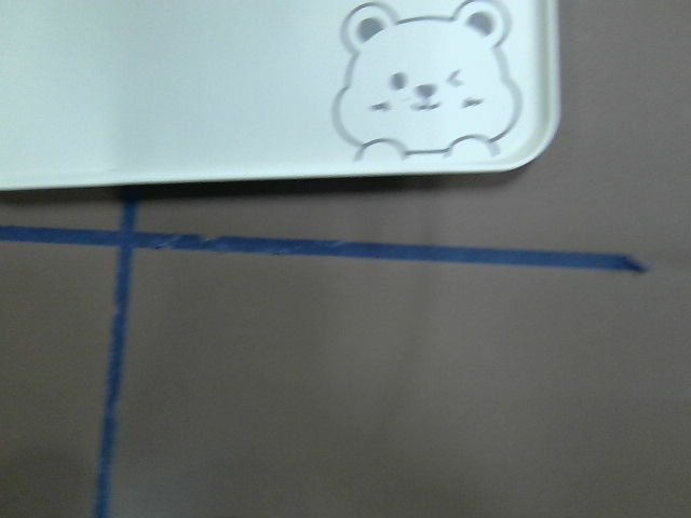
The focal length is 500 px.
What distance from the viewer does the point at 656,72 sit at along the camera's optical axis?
1.022 ft

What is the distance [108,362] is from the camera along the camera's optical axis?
12.52 inches

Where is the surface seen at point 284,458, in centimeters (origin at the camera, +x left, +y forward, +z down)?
(3.9, 31.2, 12.6)

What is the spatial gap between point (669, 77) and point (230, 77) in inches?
10.89

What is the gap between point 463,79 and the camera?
312 mm

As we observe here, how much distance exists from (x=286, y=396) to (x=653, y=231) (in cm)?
25.0

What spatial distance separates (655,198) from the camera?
309 millimetres

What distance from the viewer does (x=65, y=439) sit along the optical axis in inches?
12.51

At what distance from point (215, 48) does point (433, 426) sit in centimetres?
27.6

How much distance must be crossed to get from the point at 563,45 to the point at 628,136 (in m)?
0.070

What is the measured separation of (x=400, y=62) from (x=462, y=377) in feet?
0.660

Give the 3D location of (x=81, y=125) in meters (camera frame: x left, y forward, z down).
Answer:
(0.171, 0.321, -0.085)

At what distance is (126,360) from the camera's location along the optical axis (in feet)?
1.042

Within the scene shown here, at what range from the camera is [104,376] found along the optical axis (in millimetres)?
318

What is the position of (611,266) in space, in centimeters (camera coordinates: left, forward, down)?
(-16.3, 30.8, 0.5)

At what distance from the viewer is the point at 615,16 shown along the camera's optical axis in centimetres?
31.4

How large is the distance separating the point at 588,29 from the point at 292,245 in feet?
0.760

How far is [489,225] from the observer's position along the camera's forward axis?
31.1 centimetres
